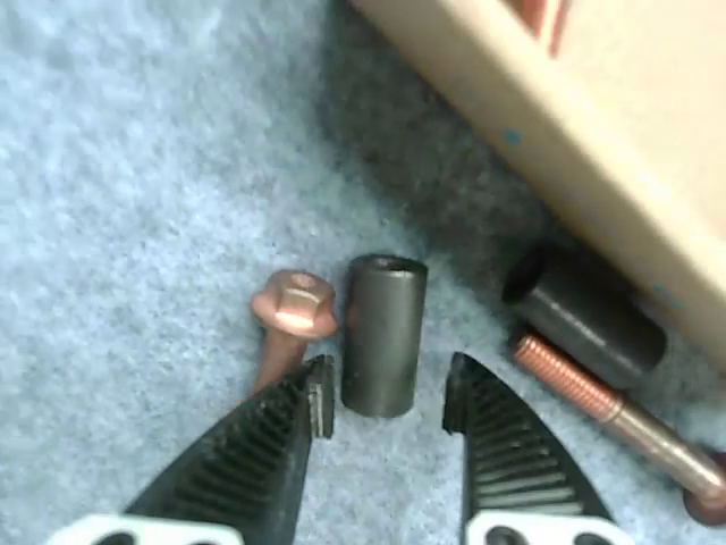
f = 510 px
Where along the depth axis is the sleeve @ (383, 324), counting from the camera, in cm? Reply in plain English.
From the viewpoint of this photo, the sleeve @ (383, 324) is 11.0 centimeters away.
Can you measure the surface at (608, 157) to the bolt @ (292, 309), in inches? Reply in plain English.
In the real scene, the surface at (608, 157) and the bolt @ (292, 309) are separated by 2.7 inches, point to point.
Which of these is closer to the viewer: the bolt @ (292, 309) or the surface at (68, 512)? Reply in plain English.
Comparing the bolt @ (292, 309) with the surface at (68, 512), the nearer to the camera is the bolt @ (292, 309).
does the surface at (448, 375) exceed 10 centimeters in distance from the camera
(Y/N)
Y
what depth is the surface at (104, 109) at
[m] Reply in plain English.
The estimated depth of the surface at (104, 109) from the camera is 0.112 meters.
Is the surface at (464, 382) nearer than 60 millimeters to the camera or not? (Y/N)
N
